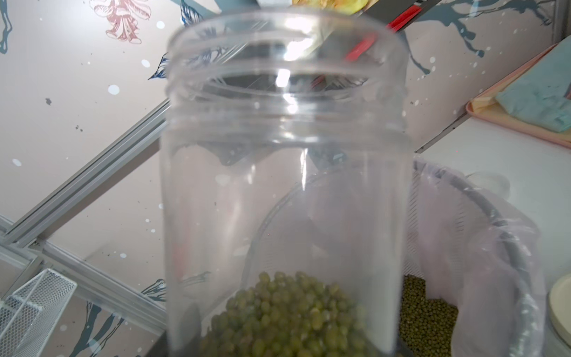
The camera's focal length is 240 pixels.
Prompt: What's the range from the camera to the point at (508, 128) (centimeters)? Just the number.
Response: 53.0

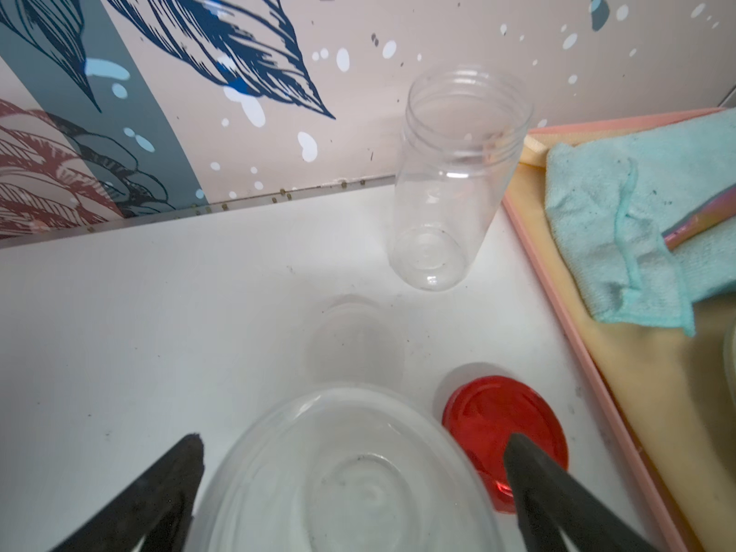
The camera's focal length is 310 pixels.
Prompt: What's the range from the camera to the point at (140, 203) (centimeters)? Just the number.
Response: 30.2

